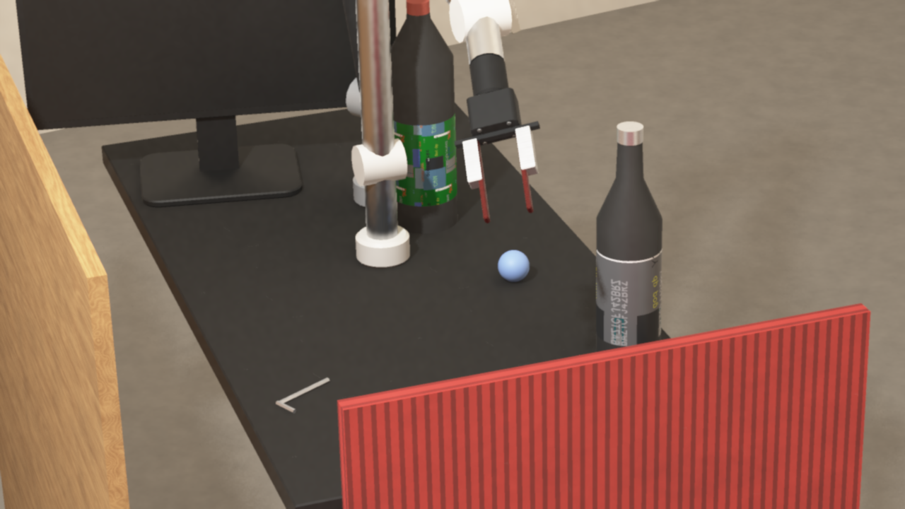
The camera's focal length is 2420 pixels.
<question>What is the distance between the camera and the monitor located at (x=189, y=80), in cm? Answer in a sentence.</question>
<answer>The monitor located at (x=189, y=80) sits 330 centimeters from the camera.</answer>
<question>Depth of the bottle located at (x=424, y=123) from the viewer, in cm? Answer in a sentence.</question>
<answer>From the lens, the bottle located at (x=424, y=123) is about 312 centimeters away.</answer>
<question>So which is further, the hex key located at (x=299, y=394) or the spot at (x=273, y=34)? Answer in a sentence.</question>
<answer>Between the hex key located at (x=299, y=394) and the spot at (x=273, y=34), the one lying at greater depth is the spot at (x=273, y=34).</answer>
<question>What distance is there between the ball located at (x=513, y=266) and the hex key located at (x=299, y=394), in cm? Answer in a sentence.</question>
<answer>distance from the ball located at (x=513, y=266) to the hex key located at (x=299, y=394) is roughly 37 centimeters</answer>
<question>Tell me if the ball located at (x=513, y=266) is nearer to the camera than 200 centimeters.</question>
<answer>No.</answer>
